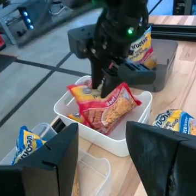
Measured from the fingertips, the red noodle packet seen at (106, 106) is 10.5 in away.
